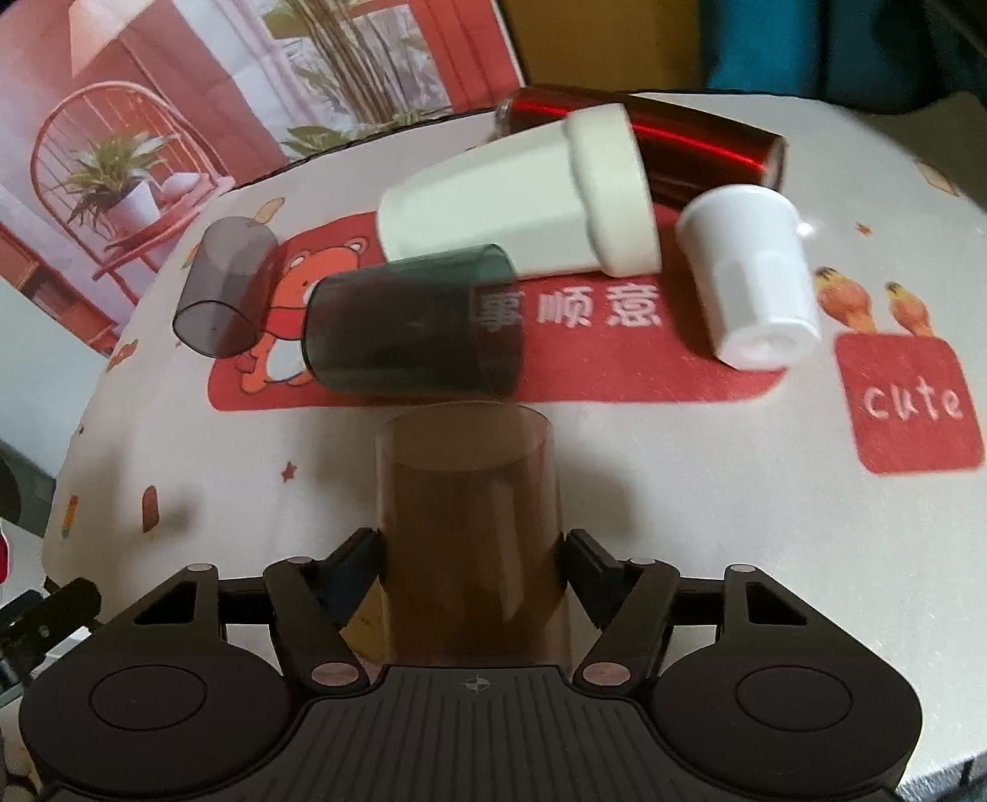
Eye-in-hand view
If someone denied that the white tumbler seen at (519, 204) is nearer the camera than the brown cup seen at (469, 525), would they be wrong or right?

Right.

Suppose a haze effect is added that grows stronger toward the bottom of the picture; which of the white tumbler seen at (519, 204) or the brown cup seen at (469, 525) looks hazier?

The brown cup.

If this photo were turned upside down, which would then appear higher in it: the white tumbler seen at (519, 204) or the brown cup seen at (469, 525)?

The brown cup.

